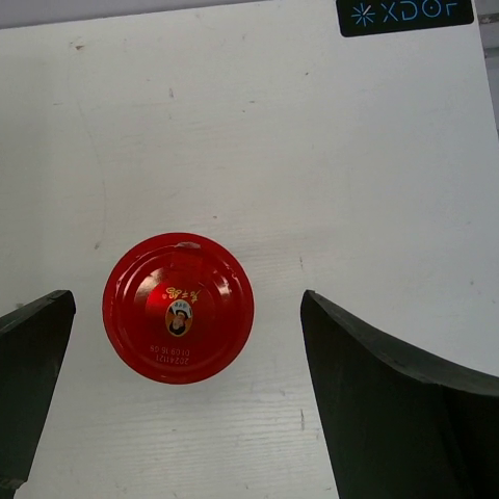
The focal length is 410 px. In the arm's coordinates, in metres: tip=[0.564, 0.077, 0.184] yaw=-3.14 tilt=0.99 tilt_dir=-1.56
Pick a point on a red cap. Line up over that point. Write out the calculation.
Red cap: pixel (178, 296)
Going straight down, the gripper lands at: (188, 300)
Gap right in the picture ~ -0.004 m
Gap up in the picture ~ 0.002 m
Picture right, in the arm's axes = (cos(yaw), sin(yaw)) = (cos(-3.14), sin(-3.14)) = (-1.000, -0.002)
Picture up, in the arm's axes = (-sin(yaw), cos(yaw)) = (0.002, -1.000)
Move = gap right * picture right + gap up * picture up = -0.004 * (-1.000, -0.002) + 0.002 * (0.002, -1.000) = (0.004, -0.002) m
Goal = tip + move = (0.564, 0.077) + (0.004, -0.002) = (0.568, 0.075) m
Length of the move = sqrt(0.004**2 + (-0.002)**2) = 0.004 m
Lined up already (within 0.02 m)? 0.004 < 0.02, so yes
